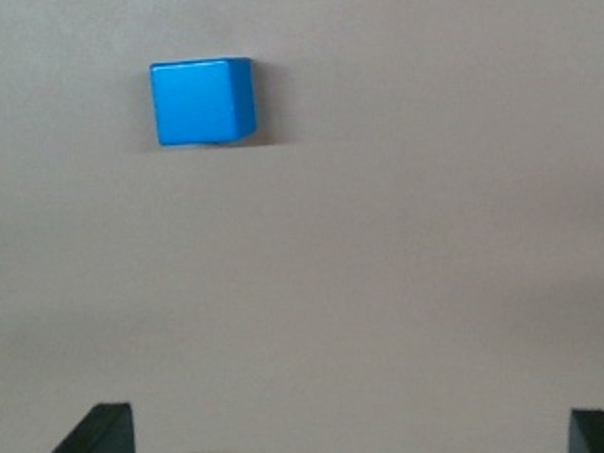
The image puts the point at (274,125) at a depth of 49.6 cm.
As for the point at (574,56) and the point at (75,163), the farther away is the point at (75,163).
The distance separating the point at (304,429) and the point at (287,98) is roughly 23.5 cm.
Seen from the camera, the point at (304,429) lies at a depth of 54.6 cm.
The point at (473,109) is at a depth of 47.1 cm.
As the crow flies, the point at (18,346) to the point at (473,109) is 36.2 cm.
